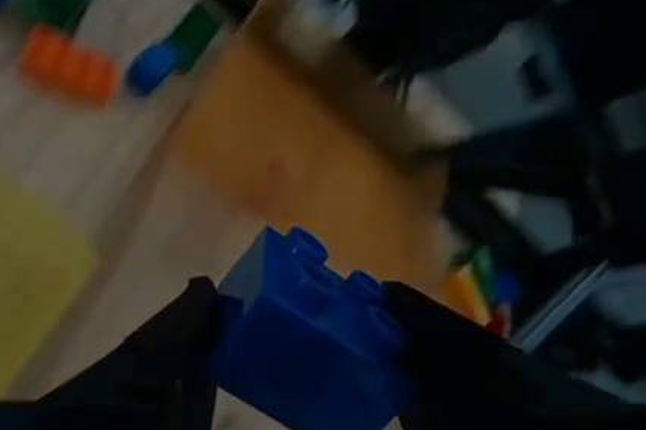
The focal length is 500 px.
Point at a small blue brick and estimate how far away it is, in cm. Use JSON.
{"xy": [313, 337], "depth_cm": 8.3}
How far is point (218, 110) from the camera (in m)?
0.443
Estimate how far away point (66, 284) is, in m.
0.319
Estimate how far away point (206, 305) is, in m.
0.089
